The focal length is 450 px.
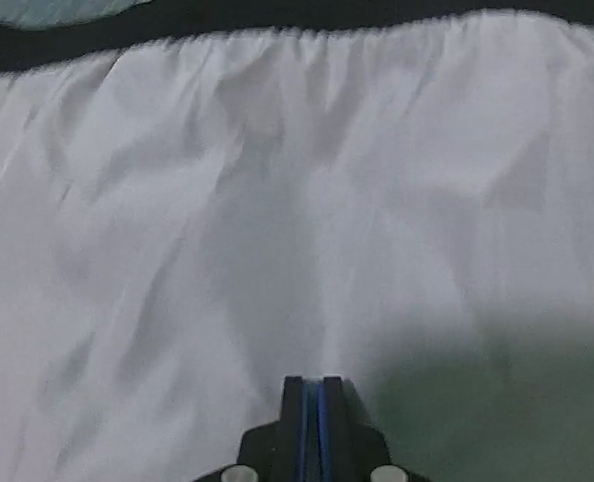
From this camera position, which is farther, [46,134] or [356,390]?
[46,134]

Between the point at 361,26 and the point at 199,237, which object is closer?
the point at 199,237

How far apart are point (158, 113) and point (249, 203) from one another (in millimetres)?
53

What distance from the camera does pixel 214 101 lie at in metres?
0.15

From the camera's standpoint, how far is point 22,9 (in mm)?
298

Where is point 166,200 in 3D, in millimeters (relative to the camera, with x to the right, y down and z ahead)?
(-41, -13, 138)

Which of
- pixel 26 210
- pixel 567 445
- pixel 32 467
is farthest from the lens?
pixel 26 210

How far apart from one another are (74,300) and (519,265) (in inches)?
5.29

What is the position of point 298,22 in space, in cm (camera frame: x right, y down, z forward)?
(0.0, -8.5, 15.7)

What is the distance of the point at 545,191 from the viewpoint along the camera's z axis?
112 millimetres

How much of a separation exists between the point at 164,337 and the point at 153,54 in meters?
0.11

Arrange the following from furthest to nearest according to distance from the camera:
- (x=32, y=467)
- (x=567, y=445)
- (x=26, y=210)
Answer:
(x=26, y=210), (x=32, y=467), (x=567, y=445)

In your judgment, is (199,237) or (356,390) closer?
(356,390)

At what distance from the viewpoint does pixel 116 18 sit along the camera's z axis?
18.3 centimetres

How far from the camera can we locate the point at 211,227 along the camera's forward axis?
0.13 metres

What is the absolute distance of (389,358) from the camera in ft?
0.36

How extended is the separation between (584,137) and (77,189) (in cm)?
17.0

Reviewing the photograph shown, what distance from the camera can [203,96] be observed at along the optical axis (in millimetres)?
149

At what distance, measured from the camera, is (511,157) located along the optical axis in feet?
0.38

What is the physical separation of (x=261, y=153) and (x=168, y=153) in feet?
0.11

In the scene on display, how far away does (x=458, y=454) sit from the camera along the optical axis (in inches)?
3.78

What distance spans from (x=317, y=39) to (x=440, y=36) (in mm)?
44

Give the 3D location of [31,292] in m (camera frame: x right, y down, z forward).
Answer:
(-0.094, 0.016, 0.136)
